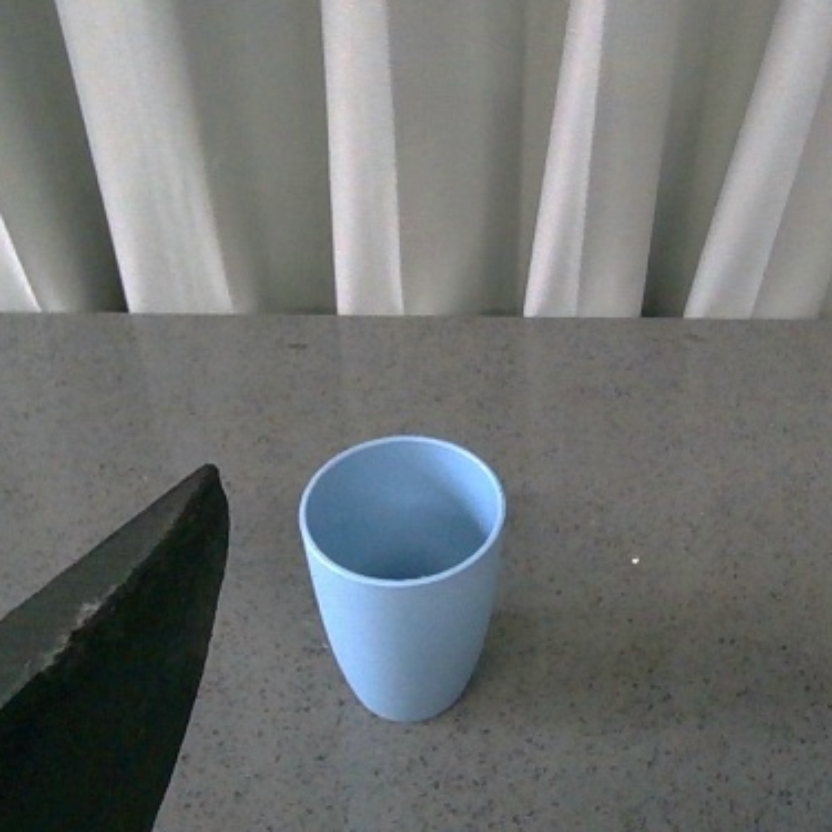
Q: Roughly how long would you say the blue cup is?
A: 4.5 inches
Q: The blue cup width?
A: 2.6 inches
